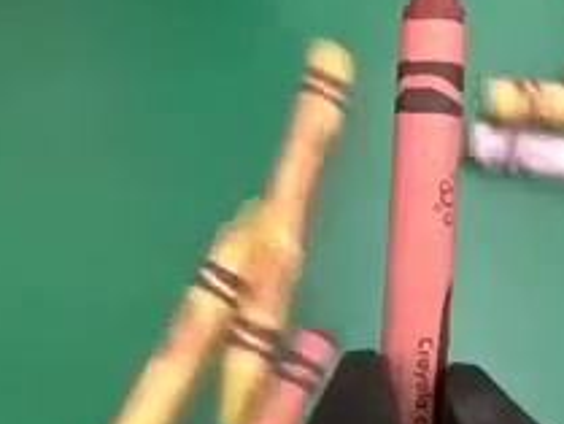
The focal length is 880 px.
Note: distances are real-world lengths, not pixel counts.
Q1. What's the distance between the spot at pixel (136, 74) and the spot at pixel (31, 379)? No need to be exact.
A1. Roughly 8 cm in a straight line.

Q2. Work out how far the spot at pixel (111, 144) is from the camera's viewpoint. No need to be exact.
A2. That's 21 cm.

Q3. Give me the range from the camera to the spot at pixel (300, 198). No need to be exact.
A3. 20 cm, roughly.

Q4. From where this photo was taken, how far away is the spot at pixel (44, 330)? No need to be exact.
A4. The camera is 20 cm from the spot at pixel (44, 330).

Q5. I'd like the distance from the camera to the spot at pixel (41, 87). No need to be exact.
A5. It's about 21 cm away.

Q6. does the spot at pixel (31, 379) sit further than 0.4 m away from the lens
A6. no

